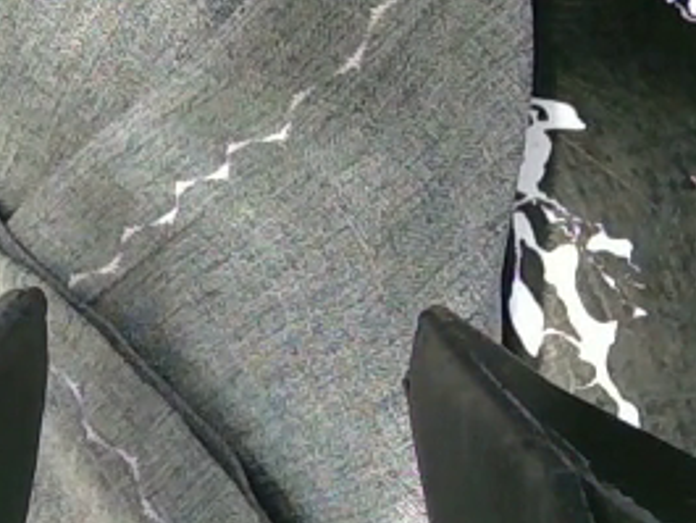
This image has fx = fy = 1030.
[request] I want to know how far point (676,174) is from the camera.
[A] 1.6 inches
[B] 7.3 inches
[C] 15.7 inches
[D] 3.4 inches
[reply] [B]
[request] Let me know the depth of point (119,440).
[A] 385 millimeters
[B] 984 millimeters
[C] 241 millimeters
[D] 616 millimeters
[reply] [C]
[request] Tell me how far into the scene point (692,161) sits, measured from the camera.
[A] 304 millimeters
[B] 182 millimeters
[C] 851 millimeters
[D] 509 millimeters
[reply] [B]
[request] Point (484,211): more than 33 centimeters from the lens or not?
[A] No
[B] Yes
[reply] [A]
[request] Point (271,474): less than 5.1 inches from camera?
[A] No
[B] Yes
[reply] [A]
